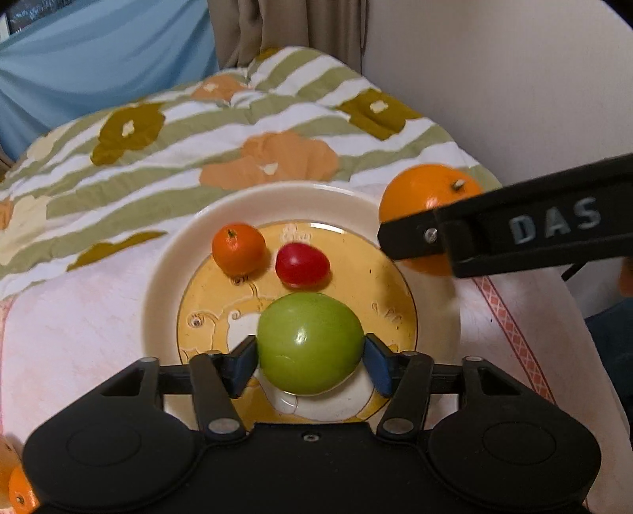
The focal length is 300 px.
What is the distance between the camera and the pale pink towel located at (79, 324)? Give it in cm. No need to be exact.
~19 centimeters
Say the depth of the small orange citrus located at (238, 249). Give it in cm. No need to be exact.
~20 centimeters
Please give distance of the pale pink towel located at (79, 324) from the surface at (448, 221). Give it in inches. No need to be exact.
~11 inches
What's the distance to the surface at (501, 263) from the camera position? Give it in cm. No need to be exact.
~6 centimeters
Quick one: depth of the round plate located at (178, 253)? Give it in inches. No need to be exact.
~8 inches
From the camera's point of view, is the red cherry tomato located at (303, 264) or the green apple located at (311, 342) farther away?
the red cherry tomato
